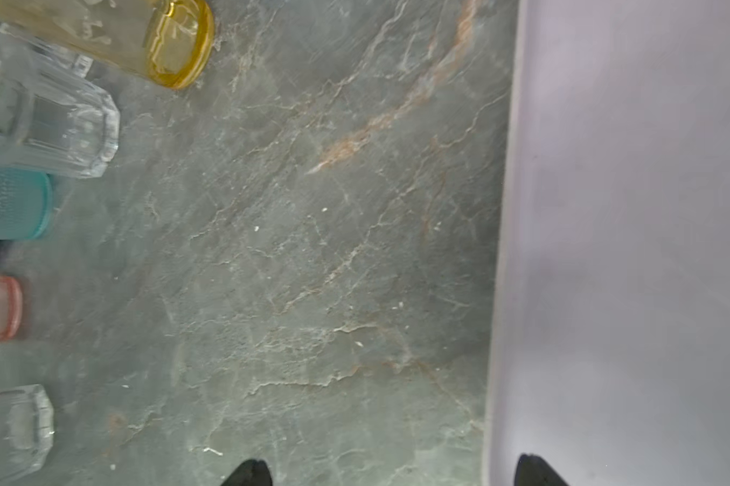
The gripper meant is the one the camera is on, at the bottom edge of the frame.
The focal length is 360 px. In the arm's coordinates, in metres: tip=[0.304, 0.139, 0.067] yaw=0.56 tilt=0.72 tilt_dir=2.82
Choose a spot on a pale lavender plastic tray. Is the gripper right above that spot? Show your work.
Pale lavender plastic tray: pixel (706, 361)
Going straight down, the gripper lands at: (460, 410)
Gap right in the picture: about 0.080 m
Gap up in the picture: about 0.024 m
Picture right, in the arm's axes = (cos(yaw), sin(yaw)) = (cos(0.56), sin(0.56)) = (0.847, 0.531)
Picture up, in the arm's axes = (-sin(yaw), cos(yaw)) = (-0.531, 0.847)
Move = gap right * picture right + gap up * picture up = 0.080 * (0.847, 0.531) + 0.024 * (-0.531, 0.847) = (0.055, 0.063) m
Goal = tip + move = (0.304, 0.139) + (0.055, 0.063) = (0.359, 0.202) m
Distance to move = sqrt(0.055^2 + 0.063^2) = 0.084 m
Lined up (within 0.02 m)? 0.084 >= 0.02, so no
